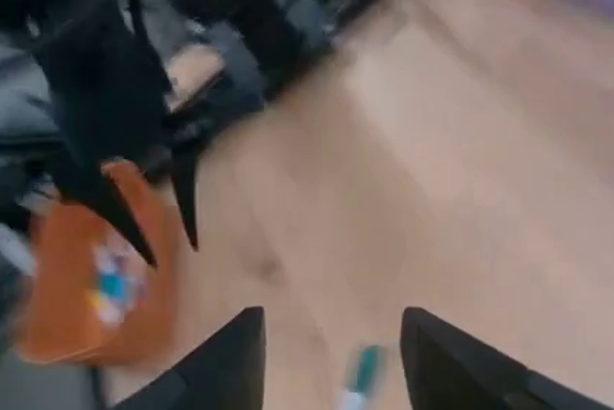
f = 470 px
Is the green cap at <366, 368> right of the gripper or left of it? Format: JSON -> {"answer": "right"}
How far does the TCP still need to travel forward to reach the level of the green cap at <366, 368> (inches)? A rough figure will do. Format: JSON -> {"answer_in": 8}
